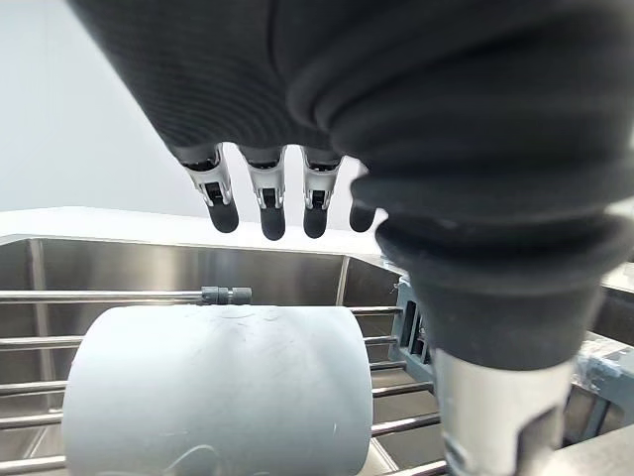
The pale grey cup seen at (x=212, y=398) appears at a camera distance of 9.7 centimeters.
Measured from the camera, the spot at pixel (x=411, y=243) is 6.6 centimeters away.
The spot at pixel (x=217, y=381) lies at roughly 9.9 centimeters from the camera.
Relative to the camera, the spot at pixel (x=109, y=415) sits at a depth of 9.2 centimeters.
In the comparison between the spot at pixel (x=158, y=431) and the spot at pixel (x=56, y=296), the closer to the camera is the spot at pixel (x=158, y=431).
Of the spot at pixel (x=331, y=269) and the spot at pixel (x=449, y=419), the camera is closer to the spot at pixel (x=449, y=419).
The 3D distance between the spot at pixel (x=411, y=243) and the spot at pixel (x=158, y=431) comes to 9.5 centimeters.
